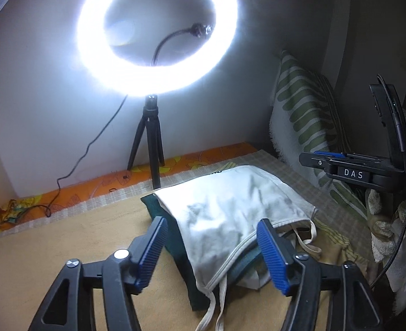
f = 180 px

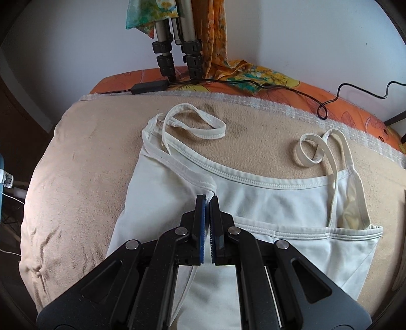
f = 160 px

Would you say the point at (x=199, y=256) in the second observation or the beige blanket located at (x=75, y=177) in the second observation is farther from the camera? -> the beige blanket located at (x=75, y=177) in the second observation
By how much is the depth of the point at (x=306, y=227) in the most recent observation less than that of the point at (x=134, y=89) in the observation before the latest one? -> 17.9 cm
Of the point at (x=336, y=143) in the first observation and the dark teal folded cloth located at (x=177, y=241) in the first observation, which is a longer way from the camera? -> the point at (x=336, y=143) in the first observation
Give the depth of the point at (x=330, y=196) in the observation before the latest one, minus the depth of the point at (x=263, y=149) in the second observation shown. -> 31.8 cm
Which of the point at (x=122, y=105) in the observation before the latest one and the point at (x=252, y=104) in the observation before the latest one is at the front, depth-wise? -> the point at (x=122, y=105) in the observation before the latest one
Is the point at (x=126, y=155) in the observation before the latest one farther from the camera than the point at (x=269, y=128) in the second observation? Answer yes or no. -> yes
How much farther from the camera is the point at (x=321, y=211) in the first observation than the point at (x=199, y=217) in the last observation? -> 31.6 cm
